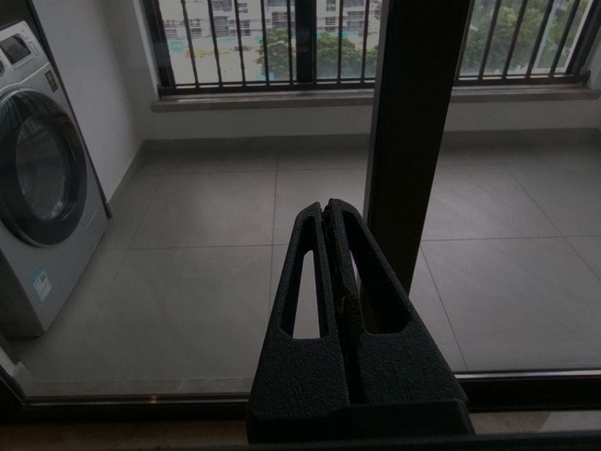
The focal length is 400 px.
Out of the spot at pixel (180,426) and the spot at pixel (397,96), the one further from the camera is the spot at pixel (180,426).
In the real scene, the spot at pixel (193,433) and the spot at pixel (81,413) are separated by 325 mm, point to point.
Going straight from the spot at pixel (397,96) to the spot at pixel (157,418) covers 1050 mm.
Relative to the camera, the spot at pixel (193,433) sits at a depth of 1075 mm.
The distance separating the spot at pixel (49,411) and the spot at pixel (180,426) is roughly 374 mm.
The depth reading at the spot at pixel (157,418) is 1103 mm.
